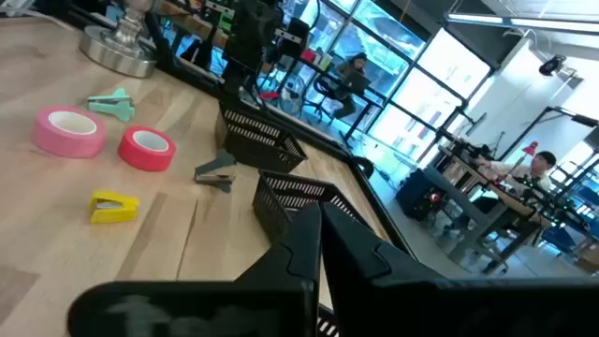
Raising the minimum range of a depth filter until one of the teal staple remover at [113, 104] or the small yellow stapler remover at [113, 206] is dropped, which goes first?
the small yellow stapler remover
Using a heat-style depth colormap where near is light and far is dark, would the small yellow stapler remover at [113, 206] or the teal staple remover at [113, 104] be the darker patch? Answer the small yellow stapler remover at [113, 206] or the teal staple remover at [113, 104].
the teal staple remover
